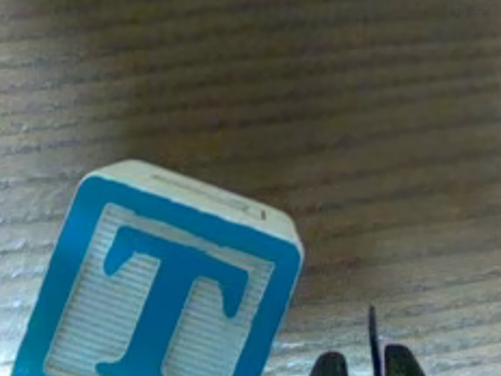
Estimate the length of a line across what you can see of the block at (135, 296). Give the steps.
Real size ≈ 2.9 cm
Opposite edges: (48, 266), (271, 343)
Size in the image = √((271 - 48)² + (343 - 266)²) = 236 px
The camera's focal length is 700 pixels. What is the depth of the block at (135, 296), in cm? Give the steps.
Distance from the camera = focal length · real size / size in the image = 700 · 2.9 / 236 = 8.6 cm
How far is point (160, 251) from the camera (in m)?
0.088
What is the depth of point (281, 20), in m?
0.120
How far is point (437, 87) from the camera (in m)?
0.124
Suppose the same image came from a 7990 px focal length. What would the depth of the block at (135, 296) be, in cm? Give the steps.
Distance from the camera = focal length · real size / size in the image = 7990 · 2.9 / 236 = 98.2 cm
